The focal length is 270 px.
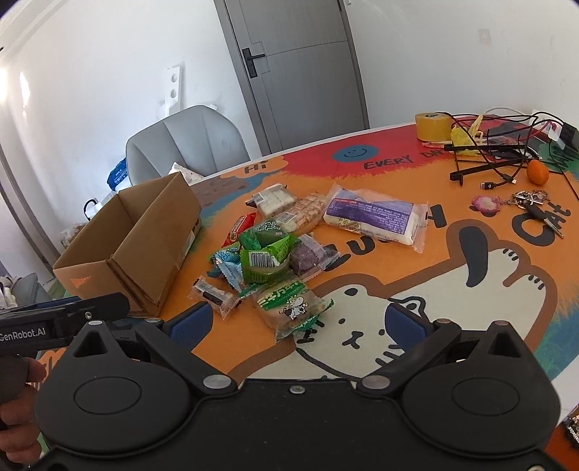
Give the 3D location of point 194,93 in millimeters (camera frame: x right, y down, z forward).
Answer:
(-738, -1048, 1642)

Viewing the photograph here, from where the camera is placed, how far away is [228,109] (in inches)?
69.37

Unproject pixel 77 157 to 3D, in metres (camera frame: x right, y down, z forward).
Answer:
(-1.914, -0.711, 1.693)

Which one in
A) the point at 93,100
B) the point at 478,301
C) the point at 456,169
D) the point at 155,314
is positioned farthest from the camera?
the point at 93,100

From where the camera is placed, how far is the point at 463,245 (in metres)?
0.258

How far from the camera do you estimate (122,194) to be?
0.401 metres

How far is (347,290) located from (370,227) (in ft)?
0.265

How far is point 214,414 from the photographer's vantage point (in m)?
0.045

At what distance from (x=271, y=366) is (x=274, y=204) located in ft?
0.736

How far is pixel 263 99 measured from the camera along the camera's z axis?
5.756 ft

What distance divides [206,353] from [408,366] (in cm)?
22.2

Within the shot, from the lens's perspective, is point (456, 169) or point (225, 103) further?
point (225, 103)

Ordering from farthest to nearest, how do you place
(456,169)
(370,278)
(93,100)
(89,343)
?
1. (93,100)
2. (456,169)
3. (370,278)
4. (89,343)

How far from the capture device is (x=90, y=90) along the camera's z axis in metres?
1.406

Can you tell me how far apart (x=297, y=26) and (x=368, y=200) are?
1845 mm

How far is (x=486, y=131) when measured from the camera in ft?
1.595

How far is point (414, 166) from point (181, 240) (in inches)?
15.22

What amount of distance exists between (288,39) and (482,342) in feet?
6.653

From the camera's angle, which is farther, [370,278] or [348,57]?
[348,57]

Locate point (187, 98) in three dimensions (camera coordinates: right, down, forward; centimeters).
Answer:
(-79.0, -101.5, 165.3)

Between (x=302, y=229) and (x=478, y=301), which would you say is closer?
(x=478, y=301)

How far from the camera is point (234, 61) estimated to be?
61.07 inches

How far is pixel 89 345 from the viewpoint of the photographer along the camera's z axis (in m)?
0.066
